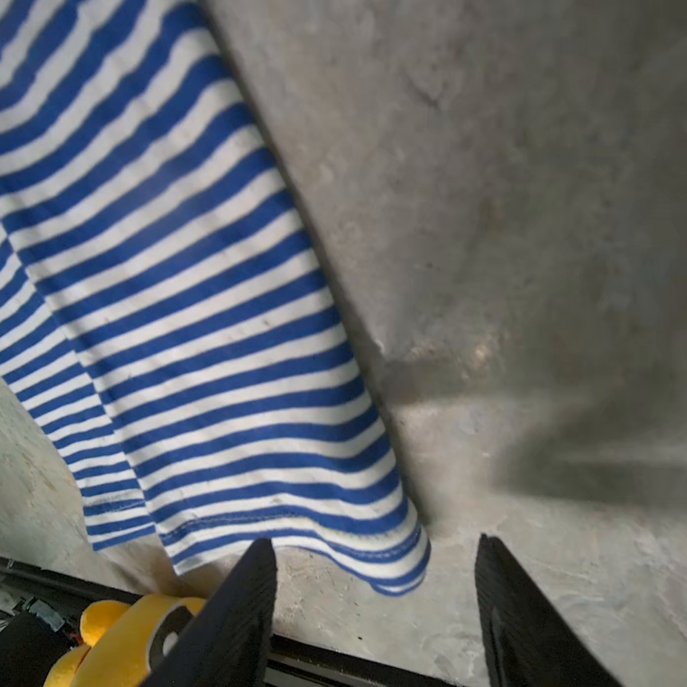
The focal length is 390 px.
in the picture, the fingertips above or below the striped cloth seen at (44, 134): below
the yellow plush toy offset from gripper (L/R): left 12.7 cm
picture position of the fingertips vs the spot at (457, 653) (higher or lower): higher
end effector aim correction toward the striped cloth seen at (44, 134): left 9.0 cm, up 8.6 cm
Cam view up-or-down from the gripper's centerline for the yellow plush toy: down
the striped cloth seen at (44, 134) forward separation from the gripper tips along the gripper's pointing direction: 5.9 cm
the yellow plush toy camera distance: 20.5 cm
